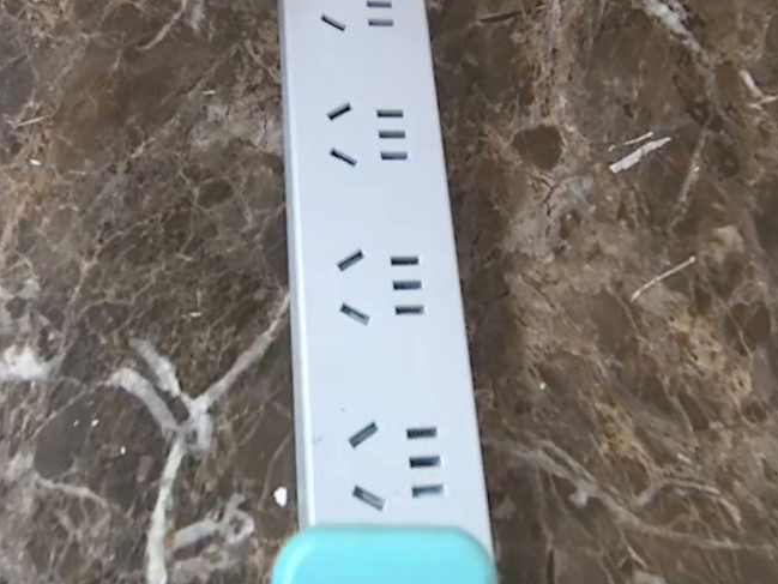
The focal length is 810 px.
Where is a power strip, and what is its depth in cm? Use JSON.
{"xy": [386, 411], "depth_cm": 19.5}
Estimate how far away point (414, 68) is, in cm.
23.3
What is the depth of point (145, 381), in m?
0.22
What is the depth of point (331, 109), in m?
0.22
